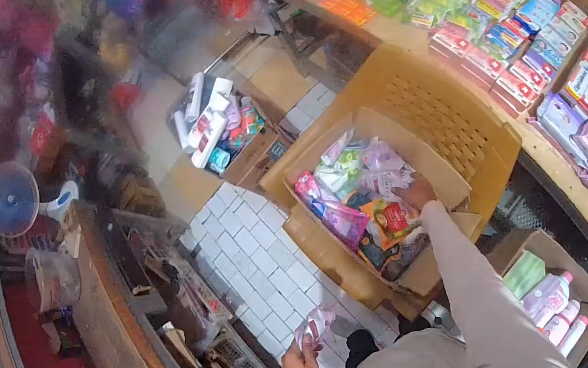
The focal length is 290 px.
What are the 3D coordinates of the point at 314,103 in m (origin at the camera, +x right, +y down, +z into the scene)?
(0.104, -0.449, 1.584)

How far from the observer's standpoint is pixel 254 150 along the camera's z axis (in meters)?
0.81

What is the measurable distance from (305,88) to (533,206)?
132.1 centimetres

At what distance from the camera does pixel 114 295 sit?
786 millimetres

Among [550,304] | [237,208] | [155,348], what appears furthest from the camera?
[237,208]

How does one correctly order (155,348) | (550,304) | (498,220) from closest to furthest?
(550,304), (155,348), (498,220)

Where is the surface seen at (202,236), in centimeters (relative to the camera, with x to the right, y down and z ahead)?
(-53.4, 29.1, 160.6)

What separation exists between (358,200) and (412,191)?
18.4 cm

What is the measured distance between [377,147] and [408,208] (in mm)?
190

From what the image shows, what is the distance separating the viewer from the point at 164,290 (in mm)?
1018

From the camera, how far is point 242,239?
4.979ft

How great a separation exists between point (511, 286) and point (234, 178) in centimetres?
74.8

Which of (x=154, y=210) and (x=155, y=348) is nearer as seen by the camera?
(x=155, y=348)

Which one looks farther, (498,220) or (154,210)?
(154,210)

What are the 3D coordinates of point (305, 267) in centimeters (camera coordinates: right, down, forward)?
(5.0, 41.0, 138.3)

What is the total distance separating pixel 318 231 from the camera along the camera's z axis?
98.3cm

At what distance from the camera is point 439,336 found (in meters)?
0.51

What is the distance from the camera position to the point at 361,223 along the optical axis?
2.252 feet

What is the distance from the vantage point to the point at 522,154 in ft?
1.70

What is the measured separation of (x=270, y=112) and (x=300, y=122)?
0.20 metres

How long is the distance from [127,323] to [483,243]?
114.1 centimetres

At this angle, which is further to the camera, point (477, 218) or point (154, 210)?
point (154, 210)

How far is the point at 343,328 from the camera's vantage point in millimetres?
1258
